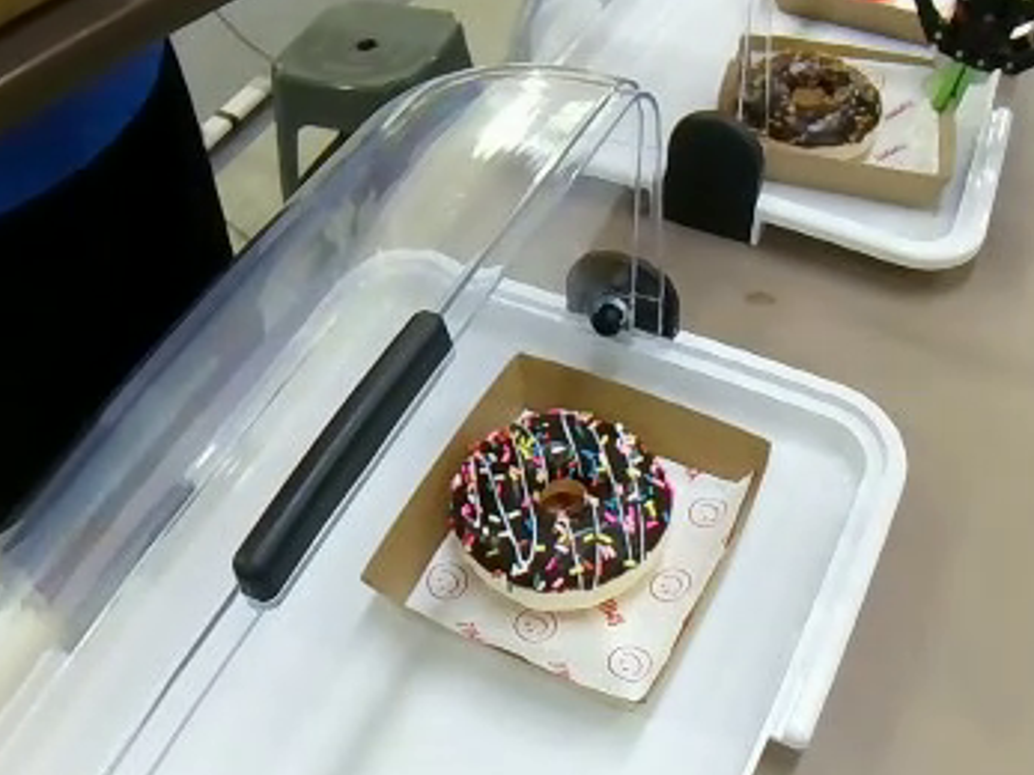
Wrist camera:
Input: If you numbered the sprinkled chocolate-iced donut @ (558, 502) and the chocolate donut @ (806, 99) from right to left, which would get number 1: the sprinkled chocolate-iced donut @ (558, 502) or the chocolate donut @ (806, 99)?
Options: the sprinkled chocolate-iced donut | the chocolate donut
Output: the chocolate donut
Input: Picture this frame reflected across its horizontal center line. On which side of the chocolate donut @ (806, 99), right or left, does the sprinkled chocolate-iced donut @ (558, 502) land?
Options: right | left
Output: left
